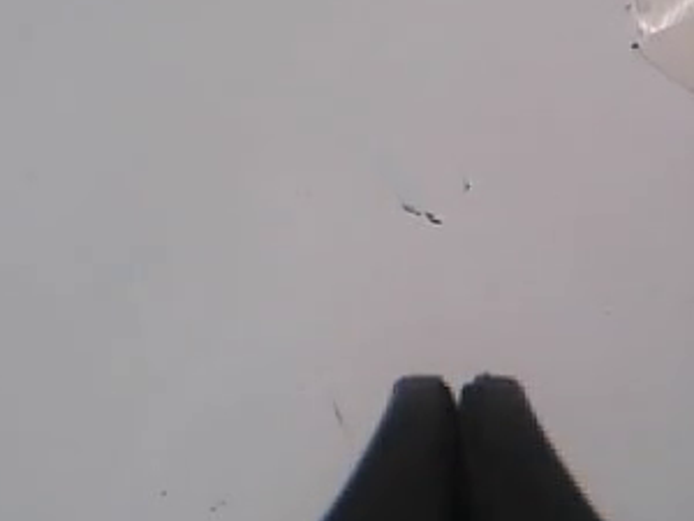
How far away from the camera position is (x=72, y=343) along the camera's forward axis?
308 millimetres

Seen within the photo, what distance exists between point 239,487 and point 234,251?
0.253 ft

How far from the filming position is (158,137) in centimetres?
36.3

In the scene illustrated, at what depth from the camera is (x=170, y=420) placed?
284mm

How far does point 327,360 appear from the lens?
0.946 ft

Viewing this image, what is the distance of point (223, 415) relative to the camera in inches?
11.11

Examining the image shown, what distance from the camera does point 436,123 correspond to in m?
0.346

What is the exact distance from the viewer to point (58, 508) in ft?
0.894

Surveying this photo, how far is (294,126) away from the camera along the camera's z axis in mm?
356

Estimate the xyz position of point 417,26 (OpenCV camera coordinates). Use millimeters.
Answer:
(24, -80, 384)

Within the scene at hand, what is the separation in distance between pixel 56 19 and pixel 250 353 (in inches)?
7.41

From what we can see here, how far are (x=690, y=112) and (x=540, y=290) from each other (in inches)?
3.31

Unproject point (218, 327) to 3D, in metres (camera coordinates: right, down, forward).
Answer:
(-0.033, 0.017, 0.303)

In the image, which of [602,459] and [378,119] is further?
[378,119]

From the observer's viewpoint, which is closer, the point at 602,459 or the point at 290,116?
the point at 602,459

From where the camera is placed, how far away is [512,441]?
101 mm

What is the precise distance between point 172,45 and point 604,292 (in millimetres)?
187

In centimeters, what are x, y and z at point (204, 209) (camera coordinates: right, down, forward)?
(-4.1, -1.5, 33.6)

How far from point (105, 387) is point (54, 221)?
69 millimetres

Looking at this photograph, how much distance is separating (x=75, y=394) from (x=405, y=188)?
0.344 feet
